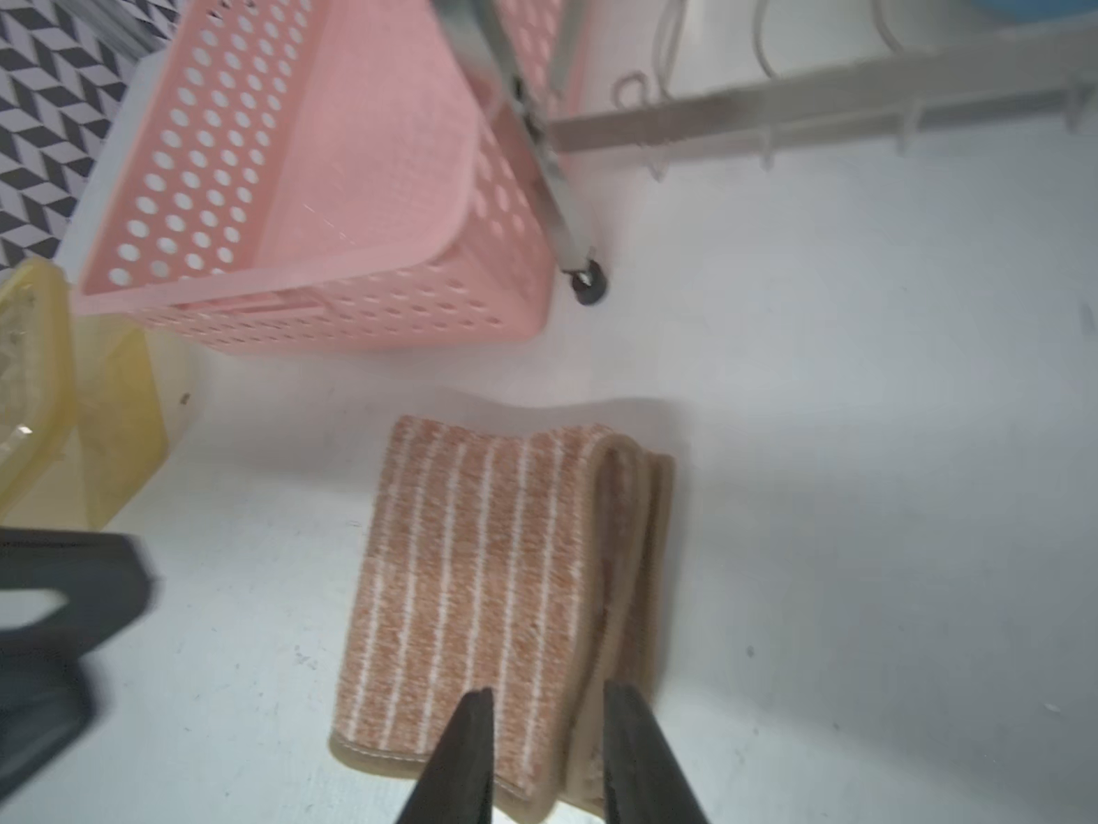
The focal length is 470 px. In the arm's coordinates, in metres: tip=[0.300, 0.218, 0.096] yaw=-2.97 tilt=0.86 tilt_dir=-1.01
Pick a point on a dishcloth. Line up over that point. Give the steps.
Dishcloth: at (509, 577)
Going straight down, the gripper lands at: (577, 660)
Gap right in the picture ≈ -0.025 m
Gap up in the picture ≈ 0.025 m
Picture right, in the arm's axes = (cos(yaw), sin(yaw)) = (cos(-2.97), sin(-2.97)) = (-0.985, -0.171)
Picture up, in the arm's axes = (-sin(yaw), cos(yaw)) = (0.171, -0.985)
Move = gap right · picture right + gap up · picture up = -0.025 · (-0.985, -0.171) + 0.025 · (0.171, -0.985) = (0.029, -0.020) m
Target = tip + move = (0.300, 0.218) + (0.029, -0.020) = (0.329, 0.198) m
Length of the move = √(0.029² + (-0.020)²) = 0.035 m
Already lined up (within 0.02 m)? 0.035 ≥ 0.02, so no
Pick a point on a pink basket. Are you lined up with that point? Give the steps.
Pink basket: at (319, 216)
Going straight down, the gripper lands at: (577, 660)
Gap right in the picture ≈ -0.164 m
Gap up in the picture ≈ 0.235 m
Picture right, in the arm's axes = (cos(yaw), sin(yaw)) = (cos(-2.97), sin(-2.97)) = (-0.985, -0.171)
Picture up, in the arm's axes = (-sin(yaw), cos(yaw)) = (0.171, -0.985)
Move = gap right · picture right + gap up · picture up = -0.164 · (-0.985, -0.171) + 0.235 · (0.171, -0.985) = (0.202, -0.203) m
Target = tip + move = (0.300, 0.218) + (0.202, -0.203) = (0.502, 0.015) m
Length of the move = √(0.202² + (-0.203)²) = 0.286 m
Lined up (within 0.02 m)? 0.286 ≥ 0.02, so no
